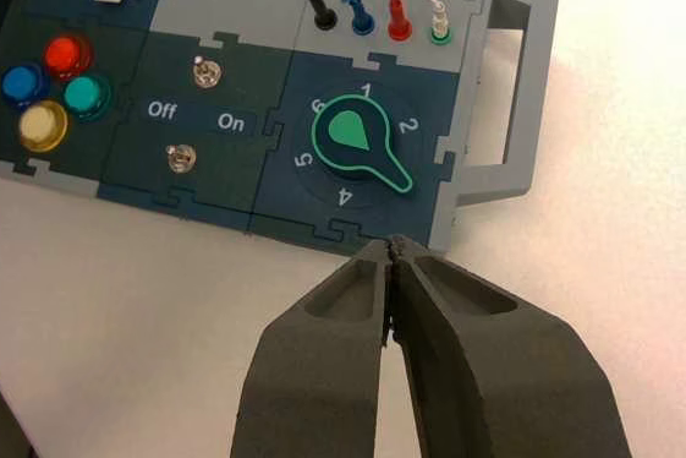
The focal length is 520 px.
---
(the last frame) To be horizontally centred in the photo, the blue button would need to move right.
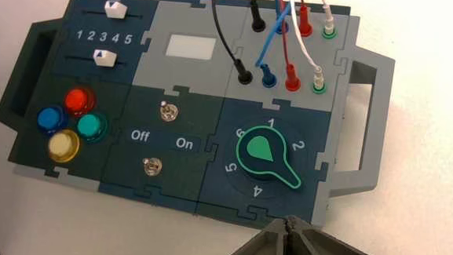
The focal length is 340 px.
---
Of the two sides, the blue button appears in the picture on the left.
